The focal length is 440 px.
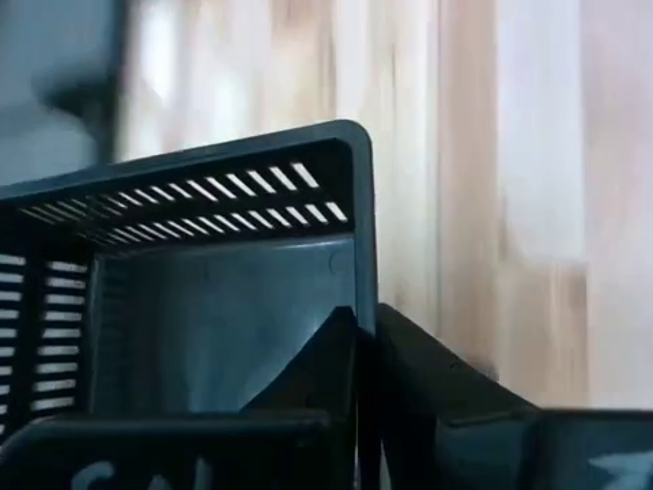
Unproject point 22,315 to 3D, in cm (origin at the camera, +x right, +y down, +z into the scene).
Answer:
(-12.5, 2.9, 17.7)

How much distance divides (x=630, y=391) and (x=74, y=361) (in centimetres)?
26.3

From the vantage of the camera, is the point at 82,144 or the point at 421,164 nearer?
the point at 421,164

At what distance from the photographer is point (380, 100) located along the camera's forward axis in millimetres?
313

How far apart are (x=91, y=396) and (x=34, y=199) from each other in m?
0.095

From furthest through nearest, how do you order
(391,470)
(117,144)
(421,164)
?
(117,144) → (421,164) → (391,470)

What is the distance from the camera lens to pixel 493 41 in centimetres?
27.8

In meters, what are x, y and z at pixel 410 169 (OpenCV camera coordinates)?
(0.055, -0.050, 0.293)

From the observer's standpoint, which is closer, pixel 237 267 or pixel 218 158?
pixel 218 158

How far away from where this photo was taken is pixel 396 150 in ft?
0.985

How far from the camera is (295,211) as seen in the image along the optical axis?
0.507 ft

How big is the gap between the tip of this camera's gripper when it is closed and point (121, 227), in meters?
0.117

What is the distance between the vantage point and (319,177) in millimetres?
131

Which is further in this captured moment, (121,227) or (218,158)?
(121,227)

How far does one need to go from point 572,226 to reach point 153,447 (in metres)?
0.253

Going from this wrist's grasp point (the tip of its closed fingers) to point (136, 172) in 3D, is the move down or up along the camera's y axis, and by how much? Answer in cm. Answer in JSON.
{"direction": "up", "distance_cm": 4.3}

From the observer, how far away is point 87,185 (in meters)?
0.143

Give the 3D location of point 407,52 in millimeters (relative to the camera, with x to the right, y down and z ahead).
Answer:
(56, -134, 308)

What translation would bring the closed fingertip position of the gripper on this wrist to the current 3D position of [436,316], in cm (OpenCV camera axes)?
(5.8, 2.3, 15.9)

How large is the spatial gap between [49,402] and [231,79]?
0.304m

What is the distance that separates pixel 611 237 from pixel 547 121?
0.074 meters

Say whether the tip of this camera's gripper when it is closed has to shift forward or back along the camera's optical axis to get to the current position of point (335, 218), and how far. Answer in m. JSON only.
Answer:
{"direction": "forward", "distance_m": 0.049}

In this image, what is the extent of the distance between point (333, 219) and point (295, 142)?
4.9cm

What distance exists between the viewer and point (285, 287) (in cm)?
17.5

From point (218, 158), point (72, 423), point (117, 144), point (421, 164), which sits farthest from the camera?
point (117, 144)

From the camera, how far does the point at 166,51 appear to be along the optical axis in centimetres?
45.1

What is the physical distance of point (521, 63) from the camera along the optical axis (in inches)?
10.52
